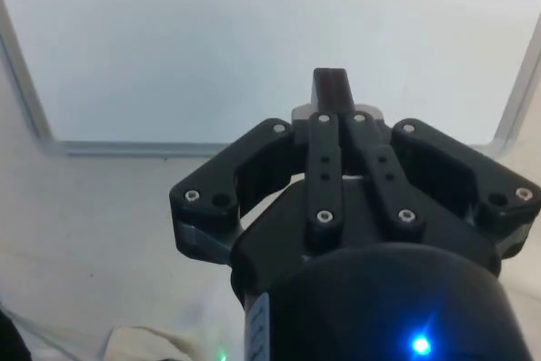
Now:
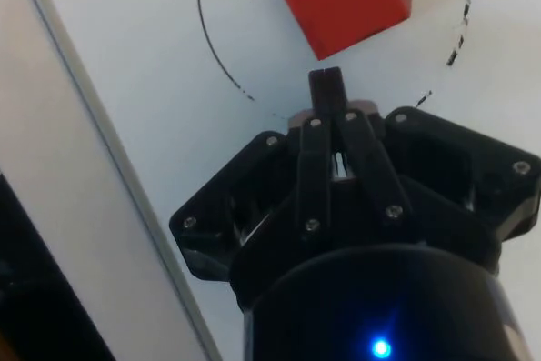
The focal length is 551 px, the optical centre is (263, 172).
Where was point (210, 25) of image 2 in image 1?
out of view
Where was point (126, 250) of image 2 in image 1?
out of view
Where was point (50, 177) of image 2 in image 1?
out of view
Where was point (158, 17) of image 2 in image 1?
out of view
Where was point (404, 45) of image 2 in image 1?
out of view
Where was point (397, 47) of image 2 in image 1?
out of view
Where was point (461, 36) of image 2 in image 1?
out of view
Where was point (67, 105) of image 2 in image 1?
out of view
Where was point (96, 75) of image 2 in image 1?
out of view
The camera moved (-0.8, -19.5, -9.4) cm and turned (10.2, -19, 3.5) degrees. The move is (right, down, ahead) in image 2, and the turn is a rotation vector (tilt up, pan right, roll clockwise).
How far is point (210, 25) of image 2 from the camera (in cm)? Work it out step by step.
Same point in image 1: out of view, so can't triangulate
Estimated depth ≈ 33.8 cm
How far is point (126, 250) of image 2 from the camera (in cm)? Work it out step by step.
Same point in image 1: out of view, so can't triangulate
Estimated depth ≈ 49.0 cm
